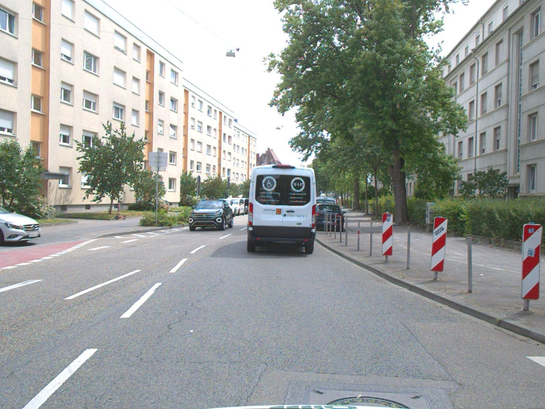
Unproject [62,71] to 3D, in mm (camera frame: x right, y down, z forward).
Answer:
(-14182, -8559, 37490)

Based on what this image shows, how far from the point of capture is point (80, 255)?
15.6 meters

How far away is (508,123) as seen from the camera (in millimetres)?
38226

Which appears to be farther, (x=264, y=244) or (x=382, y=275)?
(x=264, y=244)

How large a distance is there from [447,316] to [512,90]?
3459cm

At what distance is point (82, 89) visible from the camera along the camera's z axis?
40244 millimetres

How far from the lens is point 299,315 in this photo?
294 inches

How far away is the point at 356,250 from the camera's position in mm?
16465

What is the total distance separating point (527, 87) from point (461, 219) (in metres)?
16.2

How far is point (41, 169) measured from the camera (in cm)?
3049

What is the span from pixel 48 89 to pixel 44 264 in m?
26.0

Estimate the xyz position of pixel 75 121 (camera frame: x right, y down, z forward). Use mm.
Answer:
(-13985, -5582, 39239)

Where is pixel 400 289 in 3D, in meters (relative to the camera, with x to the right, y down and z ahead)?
(2.34, 1.48, 10.01)

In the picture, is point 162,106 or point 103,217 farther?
point 162,106

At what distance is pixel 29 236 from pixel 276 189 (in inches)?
357

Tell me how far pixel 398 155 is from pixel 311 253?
17.4 metres

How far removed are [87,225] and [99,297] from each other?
21.9m

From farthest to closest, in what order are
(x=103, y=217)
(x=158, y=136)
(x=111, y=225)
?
1. (x=158, y=136)
2. (x=103, y=217)
3. (x=111, y=225)

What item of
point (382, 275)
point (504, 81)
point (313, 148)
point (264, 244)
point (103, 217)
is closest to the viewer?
point (382, 275)

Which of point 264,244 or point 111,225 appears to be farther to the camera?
point 111,225

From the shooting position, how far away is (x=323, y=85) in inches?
1254

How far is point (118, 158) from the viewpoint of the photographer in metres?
37.8

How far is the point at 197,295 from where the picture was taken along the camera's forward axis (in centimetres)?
876
